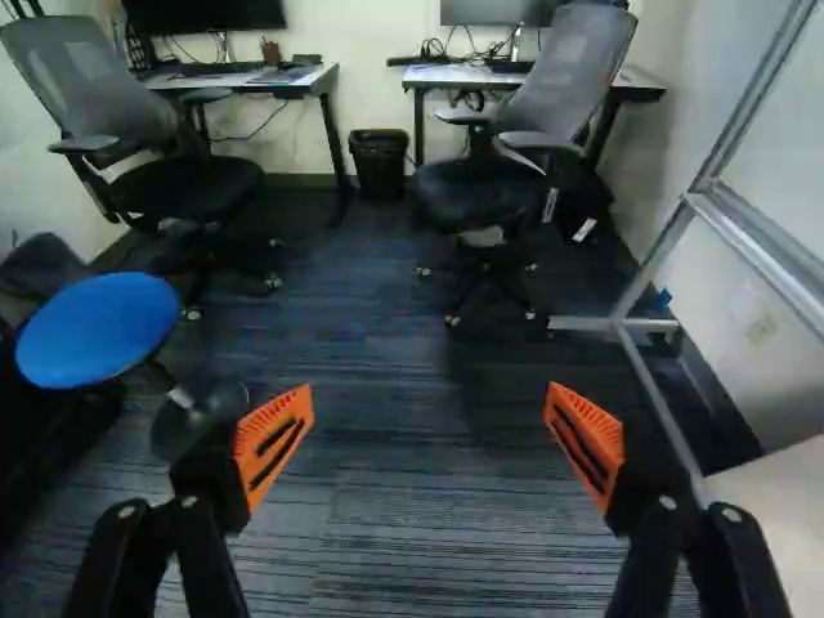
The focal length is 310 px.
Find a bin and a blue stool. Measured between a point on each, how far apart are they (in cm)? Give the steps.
Bin: pixel (380, 164), depth ≈ 195.7 cm
Blue stool: pixel (98, 330), depth ≈ 65.8 cm
Gap across the image ≈ 111.5 cm
Depth gap = 195.7 - 65.8 = 129.9 cm
Total distance = √(gap across the image² + depth gap²) = √(111.5² + 129.9²) = 171.2 cm
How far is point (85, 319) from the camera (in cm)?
66.4
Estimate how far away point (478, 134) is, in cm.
128.8
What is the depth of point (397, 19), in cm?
162.4
